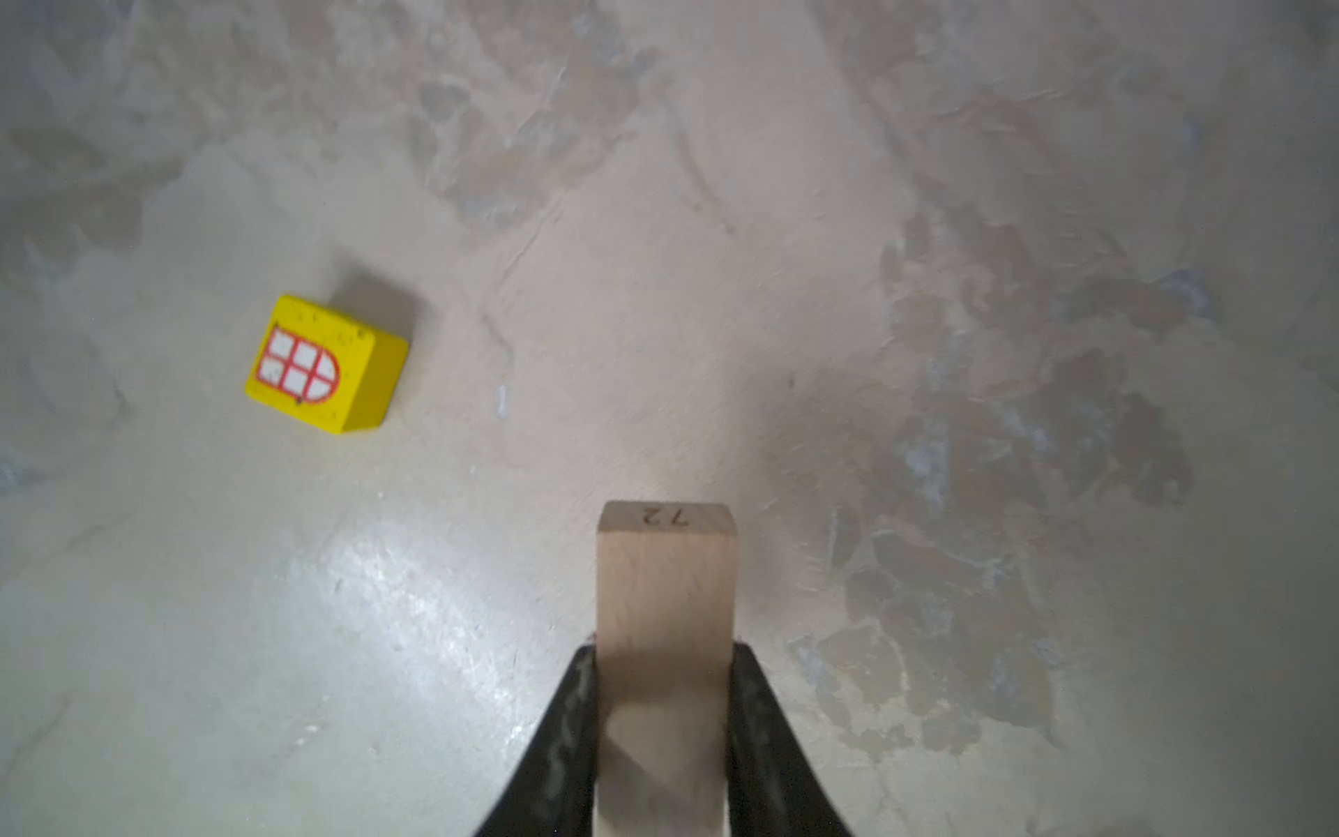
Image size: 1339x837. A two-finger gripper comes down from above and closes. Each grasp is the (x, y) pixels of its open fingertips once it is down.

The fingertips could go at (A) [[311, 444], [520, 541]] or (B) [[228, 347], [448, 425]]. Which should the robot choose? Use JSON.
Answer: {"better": "B", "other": "slips"}

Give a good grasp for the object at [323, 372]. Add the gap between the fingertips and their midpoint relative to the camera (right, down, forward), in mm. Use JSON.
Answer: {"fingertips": [[264, 455], [431, 278]], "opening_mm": 72, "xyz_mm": [-96, -13, 144]}

